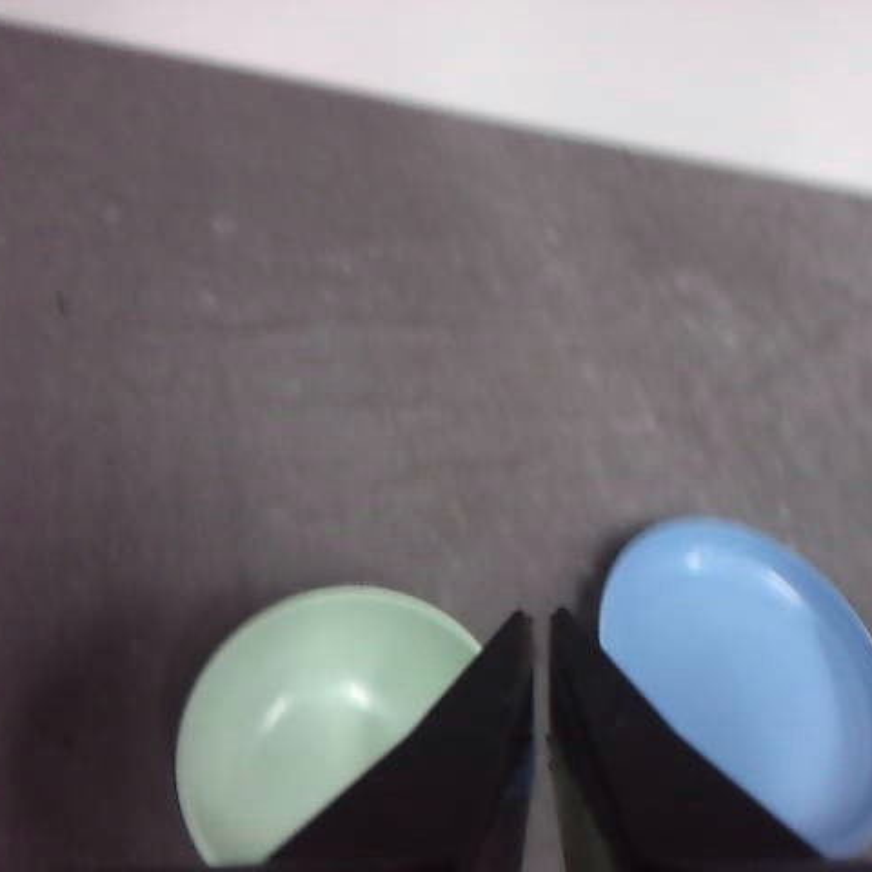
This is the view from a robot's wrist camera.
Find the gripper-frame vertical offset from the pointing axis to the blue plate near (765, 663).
down 24 cm

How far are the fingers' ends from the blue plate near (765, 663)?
42 cm

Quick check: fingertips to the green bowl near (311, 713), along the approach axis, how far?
21 cm

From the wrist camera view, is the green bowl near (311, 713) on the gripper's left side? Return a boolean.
true

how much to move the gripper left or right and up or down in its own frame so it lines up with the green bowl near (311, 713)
left 11 cm, down 18 cm

